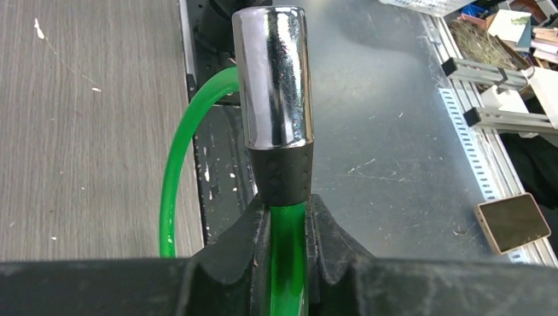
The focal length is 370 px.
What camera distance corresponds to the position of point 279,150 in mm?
106

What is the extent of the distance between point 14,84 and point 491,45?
4.319ft

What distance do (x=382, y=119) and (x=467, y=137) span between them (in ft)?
0.643

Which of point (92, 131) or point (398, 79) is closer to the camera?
point (92, 131)

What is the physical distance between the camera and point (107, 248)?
33.5 centimetres

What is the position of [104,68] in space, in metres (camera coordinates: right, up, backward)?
(-0.191, 0.098, -0.409)

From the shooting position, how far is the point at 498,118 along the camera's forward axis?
26.94 inches

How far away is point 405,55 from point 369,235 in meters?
0.383

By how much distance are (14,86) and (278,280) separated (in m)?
0.365

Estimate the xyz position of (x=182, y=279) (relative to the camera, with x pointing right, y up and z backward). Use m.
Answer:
(-0.009, -0.012, -0.036)

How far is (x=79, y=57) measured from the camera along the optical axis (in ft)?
1.320

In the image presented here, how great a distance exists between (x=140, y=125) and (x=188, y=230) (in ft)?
0.405

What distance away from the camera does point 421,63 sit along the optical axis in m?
0.688

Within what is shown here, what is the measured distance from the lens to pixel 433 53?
0.724m

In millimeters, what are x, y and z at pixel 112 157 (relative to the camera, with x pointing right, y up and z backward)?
(-165, 1, -371)

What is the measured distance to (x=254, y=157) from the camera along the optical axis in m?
0.111

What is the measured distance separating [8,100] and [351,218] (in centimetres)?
38.4

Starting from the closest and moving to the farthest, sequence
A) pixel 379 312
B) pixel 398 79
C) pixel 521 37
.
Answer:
pixel 379 312
pixel 398 79
pixel 521 37

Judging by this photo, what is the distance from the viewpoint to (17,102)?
356mm

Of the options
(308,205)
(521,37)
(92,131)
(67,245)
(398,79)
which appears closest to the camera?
(308,205)

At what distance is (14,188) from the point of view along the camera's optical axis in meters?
0.324

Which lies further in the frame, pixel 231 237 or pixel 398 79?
pixel 398 79

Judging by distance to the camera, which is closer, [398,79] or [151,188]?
[151,188]
